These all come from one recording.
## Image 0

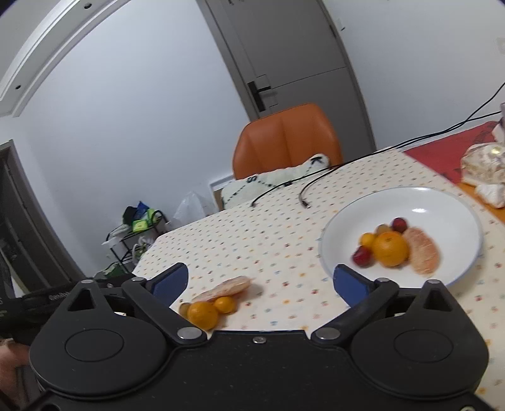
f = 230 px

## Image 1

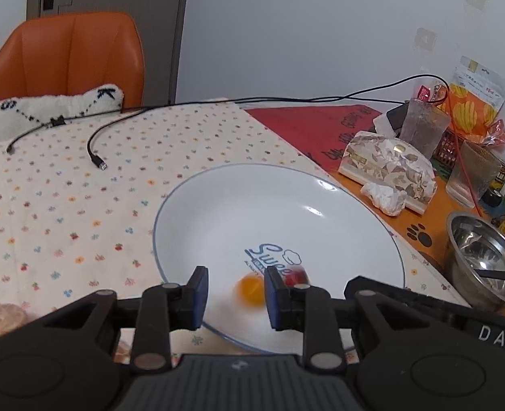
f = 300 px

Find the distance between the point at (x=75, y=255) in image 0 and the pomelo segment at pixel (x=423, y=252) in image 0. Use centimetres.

319.9 centimetres

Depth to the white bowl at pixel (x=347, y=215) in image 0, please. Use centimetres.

32.6 centimetres

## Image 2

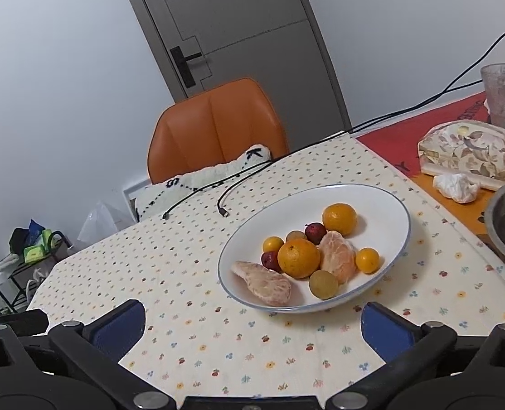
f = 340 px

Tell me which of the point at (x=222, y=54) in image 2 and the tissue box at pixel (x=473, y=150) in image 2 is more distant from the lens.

the point at (x=222, y=54) in image 2

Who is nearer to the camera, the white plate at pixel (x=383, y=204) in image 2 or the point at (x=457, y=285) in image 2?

the point at (x=457, y=285) in image 2

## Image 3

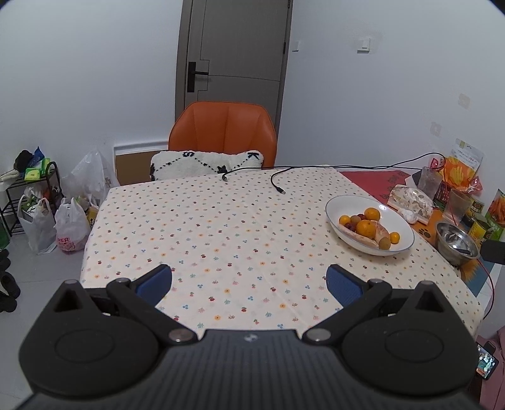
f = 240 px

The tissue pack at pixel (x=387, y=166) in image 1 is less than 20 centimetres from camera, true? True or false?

false

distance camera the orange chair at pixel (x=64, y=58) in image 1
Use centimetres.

63.5 centimetres

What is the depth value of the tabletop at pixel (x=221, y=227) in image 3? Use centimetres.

44.3 centimetres

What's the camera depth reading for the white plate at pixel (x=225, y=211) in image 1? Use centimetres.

28.0 centimetres

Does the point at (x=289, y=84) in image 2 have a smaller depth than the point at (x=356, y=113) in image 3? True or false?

false

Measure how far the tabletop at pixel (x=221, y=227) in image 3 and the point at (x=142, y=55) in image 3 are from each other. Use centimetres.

154.9 centimetres

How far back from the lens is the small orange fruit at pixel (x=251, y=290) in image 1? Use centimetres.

22.0 centimetres

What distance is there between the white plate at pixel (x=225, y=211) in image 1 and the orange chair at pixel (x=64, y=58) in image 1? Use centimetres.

73.0 centimetres

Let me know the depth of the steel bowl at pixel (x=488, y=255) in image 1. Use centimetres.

29.3 centimetres

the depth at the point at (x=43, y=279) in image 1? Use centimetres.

19.2 centimetres

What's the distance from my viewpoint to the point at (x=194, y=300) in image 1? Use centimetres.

10.5 centimetres

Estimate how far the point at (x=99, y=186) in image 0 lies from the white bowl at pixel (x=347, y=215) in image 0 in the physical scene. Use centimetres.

226.5 centimetres

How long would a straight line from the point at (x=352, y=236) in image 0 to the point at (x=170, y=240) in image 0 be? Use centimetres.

46.2 centimetres

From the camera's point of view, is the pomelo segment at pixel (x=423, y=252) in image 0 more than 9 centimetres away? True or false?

true

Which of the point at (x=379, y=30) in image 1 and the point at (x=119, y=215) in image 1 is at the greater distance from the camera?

the point at (x=379, y=30) in image 1

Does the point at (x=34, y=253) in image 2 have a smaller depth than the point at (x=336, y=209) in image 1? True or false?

false

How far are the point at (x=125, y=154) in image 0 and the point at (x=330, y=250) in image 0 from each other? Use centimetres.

199.0 centimetres

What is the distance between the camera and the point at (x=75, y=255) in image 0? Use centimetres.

221.2 centimetres

